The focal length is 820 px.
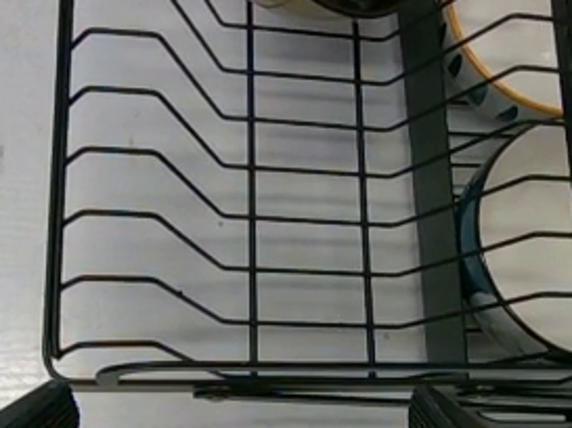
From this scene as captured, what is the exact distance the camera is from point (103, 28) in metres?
0.44

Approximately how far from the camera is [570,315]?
1.118 ft

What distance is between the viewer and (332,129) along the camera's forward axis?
0.45 metres

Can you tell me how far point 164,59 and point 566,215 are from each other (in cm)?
22.0

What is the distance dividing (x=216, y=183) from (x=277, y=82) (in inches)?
2.69

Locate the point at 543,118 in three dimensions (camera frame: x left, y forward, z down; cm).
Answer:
(-12.0, 39.1, -4.4)

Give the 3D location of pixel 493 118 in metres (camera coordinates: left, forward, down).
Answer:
(-0.100, 0.405, -0.045)

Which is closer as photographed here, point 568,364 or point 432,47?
point 568,364

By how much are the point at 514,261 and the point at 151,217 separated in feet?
0.58

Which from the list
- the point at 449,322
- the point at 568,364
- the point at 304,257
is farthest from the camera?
the point at 304,257

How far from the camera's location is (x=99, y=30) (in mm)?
428

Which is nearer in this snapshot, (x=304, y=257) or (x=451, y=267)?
(x=451, y=267)

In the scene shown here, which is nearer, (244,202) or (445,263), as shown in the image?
(445,263)

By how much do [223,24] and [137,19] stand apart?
4.6cm

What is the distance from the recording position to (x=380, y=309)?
42.2cm

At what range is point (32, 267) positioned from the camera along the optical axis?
394 millimetres

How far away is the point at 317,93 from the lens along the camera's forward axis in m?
0.46

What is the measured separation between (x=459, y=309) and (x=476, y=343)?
0.062ft

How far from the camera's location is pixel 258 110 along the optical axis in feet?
1.47

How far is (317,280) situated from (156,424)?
10.9cm

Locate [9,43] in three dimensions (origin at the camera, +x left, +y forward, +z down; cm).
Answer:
(14.2, 43.0, -8.7)

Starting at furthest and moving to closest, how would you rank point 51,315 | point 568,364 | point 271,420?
point 271,420 → point 568,364 → point 51,315

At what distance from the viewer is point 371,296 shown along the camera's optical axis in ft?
1.39
